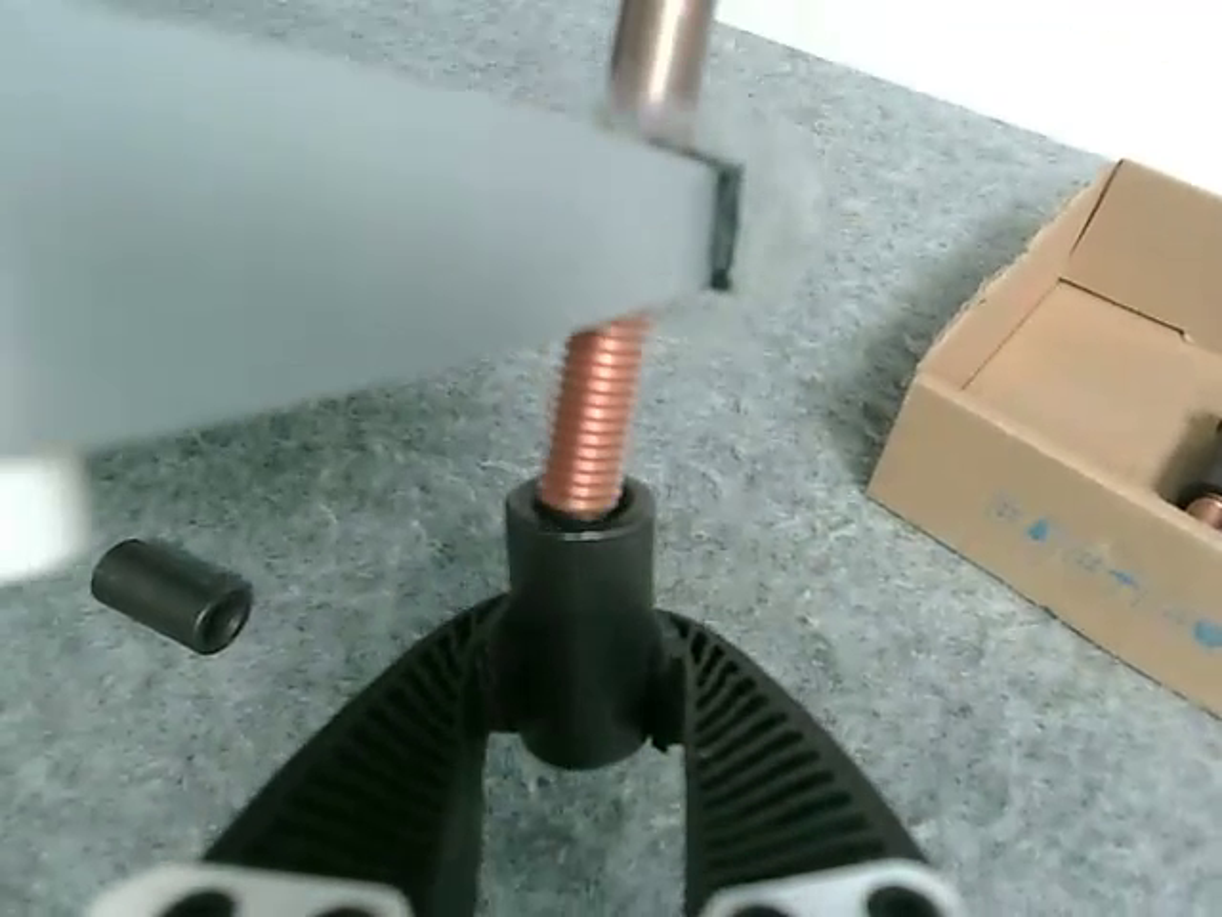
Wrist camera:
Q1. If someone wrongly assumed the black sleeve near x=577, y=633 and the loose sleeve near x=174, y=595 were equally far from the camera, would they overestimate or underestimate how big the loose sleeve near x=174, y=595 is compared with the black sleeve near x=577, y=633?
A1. Underestimate.

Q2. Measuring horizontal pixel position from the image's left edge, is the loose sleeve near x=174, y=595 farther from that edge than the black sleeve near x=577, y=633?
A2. No.

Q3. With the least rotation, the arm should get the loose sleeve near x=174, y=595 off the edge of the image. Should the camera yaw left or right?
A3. Right.

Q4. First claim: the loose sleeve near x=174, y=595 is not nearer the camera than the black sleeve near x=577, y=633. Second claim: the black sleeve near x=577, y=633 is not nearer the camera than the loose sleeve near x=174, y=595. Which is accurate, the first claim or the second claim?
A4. The first claim.

